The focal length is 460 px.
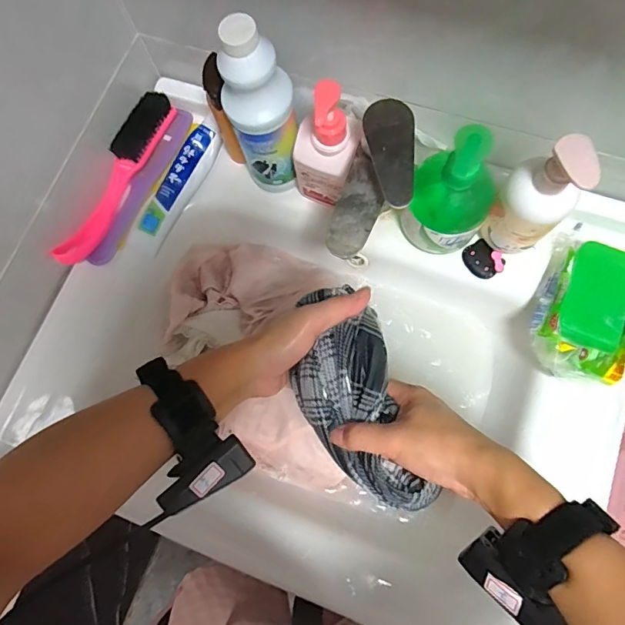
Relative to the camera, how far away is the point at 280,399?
0.492 metres

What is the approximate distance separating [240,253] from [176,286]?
0.089 m

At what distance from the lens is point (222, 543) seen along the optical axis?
412mm

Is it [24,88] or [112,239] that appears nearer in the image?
[24,88]

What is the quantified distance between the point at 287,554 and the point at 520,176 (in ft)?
1.304

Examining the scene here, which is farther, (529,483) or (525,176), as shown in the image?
(525,176)

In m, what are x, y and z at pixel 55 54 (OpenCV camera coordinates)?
(-0.229, -0.231, 0.407)

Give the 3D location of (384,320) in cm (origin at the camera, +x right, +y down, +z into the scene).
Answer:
(8.7, 1.0, 55.1)

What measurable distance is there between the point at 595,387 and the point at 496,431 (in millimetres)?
105

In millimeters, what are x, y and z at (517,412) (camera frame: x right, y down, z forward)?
(211, 103, 469)

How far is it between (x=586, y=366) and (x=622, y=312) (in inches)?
2.51

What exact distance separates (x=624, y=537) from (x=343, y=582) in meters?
1.107

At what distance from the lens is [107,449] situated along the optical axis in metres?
0.289

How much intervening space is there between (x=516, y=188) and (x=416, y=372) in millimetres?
237

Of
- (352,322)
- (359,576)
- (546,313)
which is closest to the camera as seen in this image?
(352,322)

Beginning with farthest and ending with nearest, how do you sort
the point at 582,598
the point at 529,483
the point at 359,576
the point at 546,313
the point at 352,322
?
1. the point at 546,313
2. the point at 359,576
3. the point at 352,322
4. the point at 529,483
5. the point at 582,598

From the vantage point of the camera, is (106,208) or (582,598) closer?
(582,598)

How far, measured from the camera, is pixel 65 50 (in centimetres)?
41.5

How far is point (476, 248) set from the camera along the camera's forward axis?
1.639 feet

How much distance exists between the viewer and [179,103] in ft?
1.780

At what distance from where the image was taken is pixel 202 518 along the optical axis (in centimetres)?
41.2

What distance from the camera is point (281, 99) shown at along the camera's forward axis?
406 mm

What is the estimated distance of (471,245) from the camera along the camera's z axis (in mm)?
502
